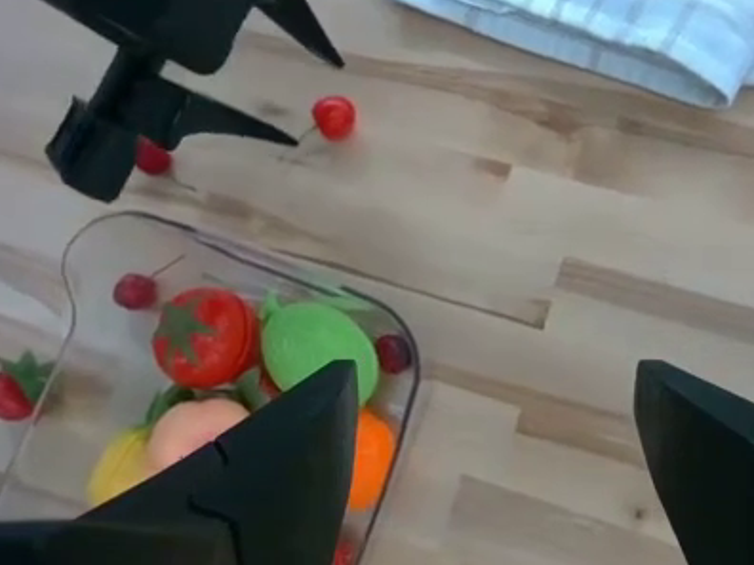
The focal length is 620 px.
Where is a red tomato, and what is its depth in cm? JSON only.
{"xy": [204, 339], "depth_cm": 31.3}
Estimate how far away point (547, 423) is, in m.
0.336
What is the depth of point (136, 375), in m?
0.370
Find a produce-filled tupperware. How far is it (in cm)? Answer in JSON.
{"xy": [99, 417], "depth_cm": 36.8}
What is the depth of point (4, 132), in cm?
40.9
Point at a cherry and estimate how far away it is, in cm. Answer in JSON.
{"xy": [391, 347], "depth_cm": 34.1}
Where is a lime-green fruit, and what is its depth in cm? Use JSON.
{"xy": [315, 337], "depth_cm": 31.3}
